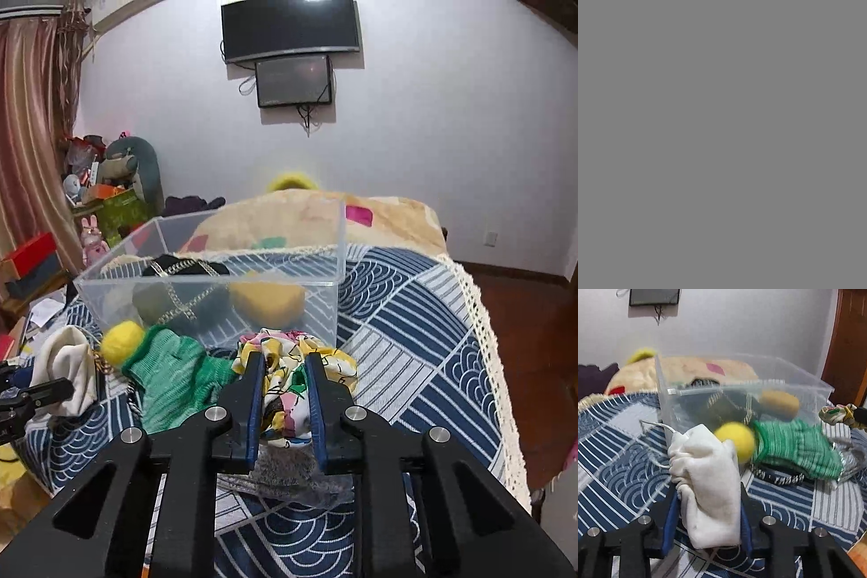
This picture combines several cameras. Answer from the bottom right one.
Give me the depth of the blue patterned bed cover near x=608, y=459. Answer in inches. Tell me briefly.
I'd say 6.7 in.
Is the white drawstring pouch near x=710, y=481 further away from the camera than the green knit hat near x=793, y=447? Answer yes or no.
No.
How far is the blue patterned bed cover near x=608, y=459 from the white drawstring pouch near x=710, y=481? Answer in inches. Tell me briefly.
Somewhere around 5.8 in.
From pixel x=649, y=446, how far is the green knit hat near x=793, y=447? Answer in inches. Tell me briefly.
Looks like 6.5 in.
